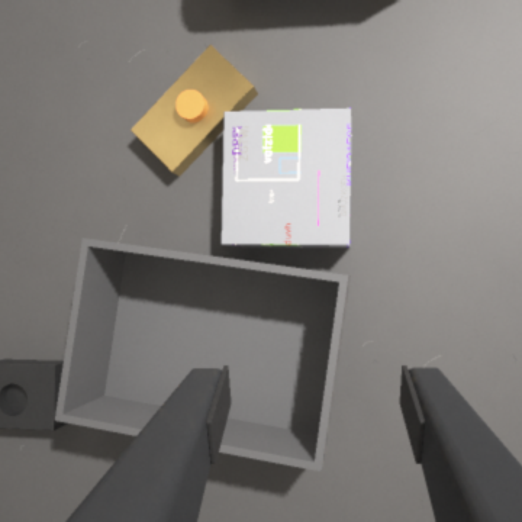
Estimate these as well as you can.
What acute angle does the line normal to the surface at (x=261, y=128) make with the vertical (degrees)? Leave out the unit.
0
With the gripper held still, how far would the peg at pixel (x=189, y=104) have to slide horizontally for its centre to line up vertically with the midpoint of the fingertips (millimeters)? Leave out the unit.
213
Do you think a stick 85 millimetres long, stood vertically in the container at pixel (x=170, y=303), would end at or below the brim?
No
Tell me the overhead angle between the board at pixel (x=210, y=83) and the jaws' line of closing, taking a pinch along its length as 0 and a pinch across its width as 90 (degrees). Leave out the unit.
45
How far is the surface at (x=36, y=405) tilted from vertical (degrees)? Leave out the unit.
90
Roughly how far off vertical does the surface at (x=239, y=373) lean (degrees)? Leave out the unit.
90
